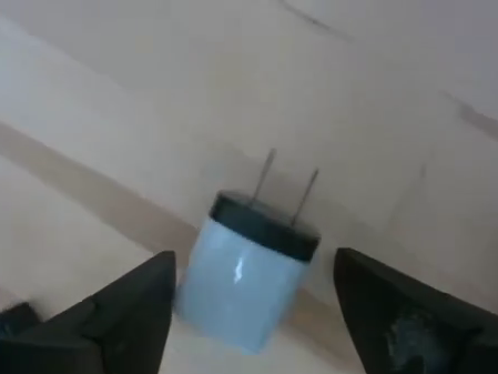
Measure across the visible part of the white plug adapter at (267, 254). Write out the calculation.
True size ~ 3.0 cm
Endpoints: (202, 225), (305, 272)
Size in the image = sqrt((305 - 202)**2 + (272 - 225)**2) = 113 px
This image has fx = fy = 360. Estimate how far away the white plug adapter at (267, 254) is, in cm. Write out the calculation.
Depth = focal length * true size / size in the image = 360 * 3.0 / 113 = 9.6 cm
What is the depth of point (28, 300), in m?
0.137
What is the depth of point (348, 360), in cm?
11.7
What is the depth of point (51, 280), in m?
0.134
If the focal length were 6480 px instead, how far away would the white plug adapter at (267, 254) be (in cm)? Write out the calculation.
Depth = focal length * true size / size in the image = 6480 * 3.0 / 113 = 172.0 cm
